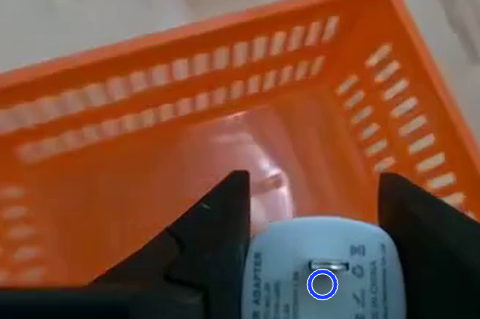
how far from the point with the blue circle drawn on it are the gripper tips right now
31 millimeters
